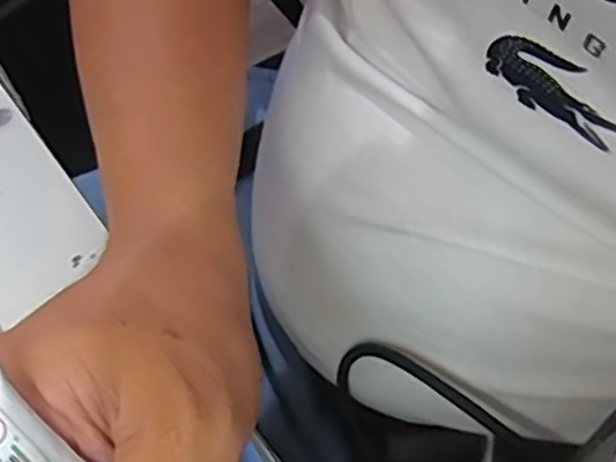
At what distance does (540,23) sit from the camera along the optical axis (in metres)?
0.256

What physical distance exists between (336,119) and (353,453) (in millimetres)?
173

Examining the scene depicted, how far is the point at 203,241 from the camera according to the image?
0.239 metres

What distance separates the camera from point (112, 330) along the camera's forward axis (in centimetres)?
19.7

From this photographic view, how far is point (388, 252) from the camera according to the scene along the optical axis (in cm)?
33.4

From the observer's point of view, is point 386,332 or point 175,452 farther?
point 386,332

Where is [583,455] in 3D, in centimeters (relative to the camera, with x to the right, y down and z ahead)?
(6.1, 5.0, 17.7)

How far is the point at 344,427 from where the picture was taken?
0.400 metres

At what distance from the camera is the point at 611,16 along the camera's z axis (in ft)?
0.754

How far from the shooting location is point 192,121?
27.4 cm

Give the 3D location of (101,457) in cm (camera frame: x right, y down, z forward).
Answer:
(-5.4, 5.8, 19.4)

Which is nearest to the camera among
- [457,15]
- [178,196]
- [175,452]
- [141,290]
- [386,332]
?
[175,452]

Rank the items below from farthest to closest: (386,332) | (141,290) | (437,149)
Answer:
(386,332), (437,149), (141,290)

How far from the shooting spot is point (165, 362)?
7.60 inches

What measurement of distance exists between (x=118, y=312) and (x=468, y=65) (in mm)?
164

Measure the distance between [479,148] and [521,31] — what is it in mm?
55

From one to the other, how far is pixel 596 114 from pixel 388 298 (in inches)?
4.83

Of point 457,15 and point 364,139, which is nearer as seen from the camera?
point 457,15

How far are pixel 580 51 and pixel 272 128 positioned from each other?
0.175m

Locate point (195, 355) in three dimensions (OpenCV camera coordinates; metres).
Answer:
(-0.030, 0.032, 0.198)

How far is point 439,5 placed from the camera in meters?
0.279

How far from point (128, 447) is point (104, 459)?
11mm

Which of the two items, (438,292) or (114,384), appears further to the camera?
(438,292)
